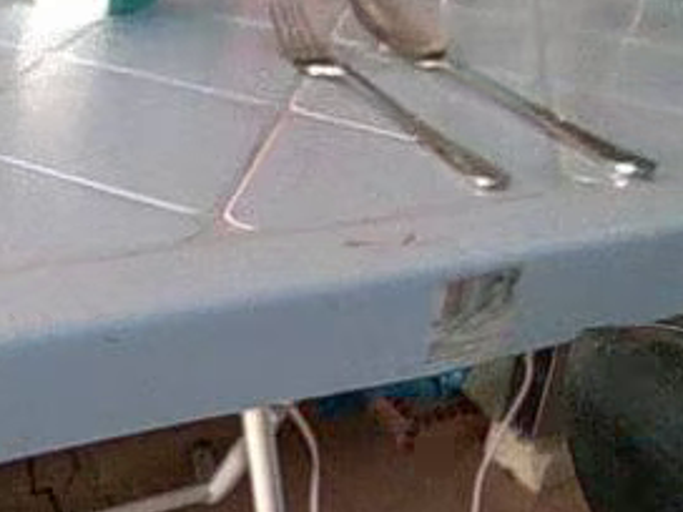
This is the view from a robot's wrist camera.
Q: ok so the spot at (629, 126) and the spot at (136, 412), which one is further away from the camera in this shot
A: The spot at (629, 126)
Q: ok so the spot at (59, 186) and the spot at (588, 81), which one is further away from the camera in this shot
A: The spot at (588, 81)
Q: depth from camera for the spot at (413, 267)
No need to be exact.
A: 32 cm
